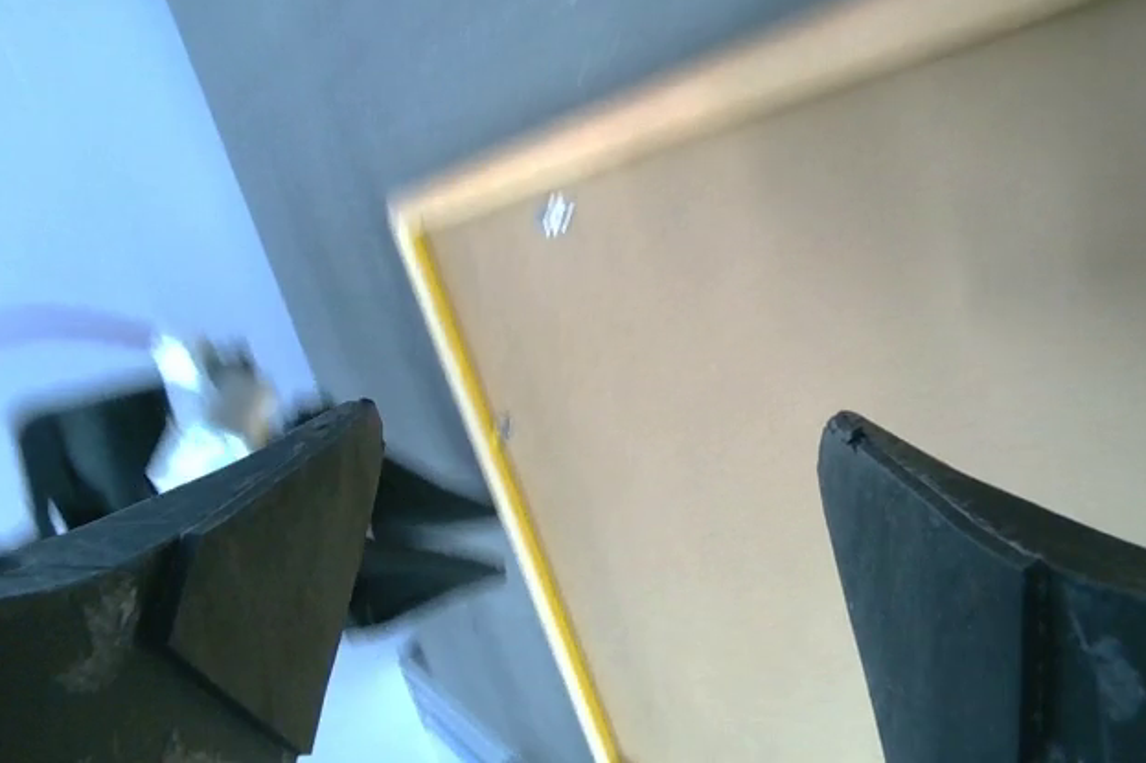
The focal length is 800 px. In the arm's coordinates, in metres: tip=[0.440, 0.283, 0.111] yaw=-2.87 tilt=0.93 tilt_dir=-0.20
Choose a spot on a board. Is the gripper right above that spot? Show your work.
Board: pixel (946, 285)
Spot straight below the gripper: (886, 285)
Error right in the picture ≈ 0.016 m
Error up in the picture ≈ 0.005 m
Picture right, in the arm's axes = (cos(yaw), sin(yaw)) = (cos(-2.87), sin(-2.87)) = (-0.963, -0.268)
Picture up, in the arm's axes = (-sin(yaw), cos(yaw)) = (0.268, -0.963)
Move = error right × picture right + error up × picture up = 0.016 × (-0.963, -0.268) + 0.005 × (0.268, -0.963) = (-0.014, -0.009) m
New position = tip + move = (0.440, 0.283) + (-0.014, -0.009) = (0.426, 0.274) m
Length of the move = √((-0.014)² + (-0.009)²) = 0.017 m
Lined up (within 0.02 m)? 0.017 < 0.02, so yes
